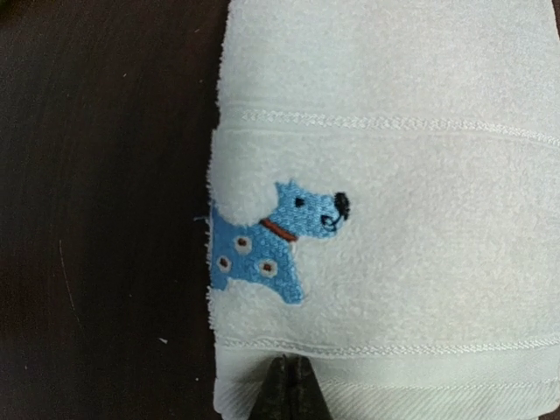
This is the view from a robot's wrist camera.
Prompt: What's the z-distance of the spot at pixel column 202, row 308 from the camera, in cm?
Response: 10.5 cm.

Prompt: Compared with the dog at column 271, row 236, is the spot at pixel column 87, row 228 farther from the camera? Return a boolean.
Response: True

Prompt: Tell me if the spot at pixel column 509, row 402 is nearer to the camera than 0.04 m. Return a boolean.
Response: False

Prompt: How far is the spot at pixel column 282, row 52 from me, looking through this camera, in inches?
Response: 3.3 in.

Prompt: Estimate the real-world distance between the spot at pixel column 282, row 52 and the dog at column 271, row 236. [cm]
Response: 5.9 cm.

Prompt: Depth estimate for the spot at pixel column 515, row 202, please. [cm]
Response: 7.2 cm.

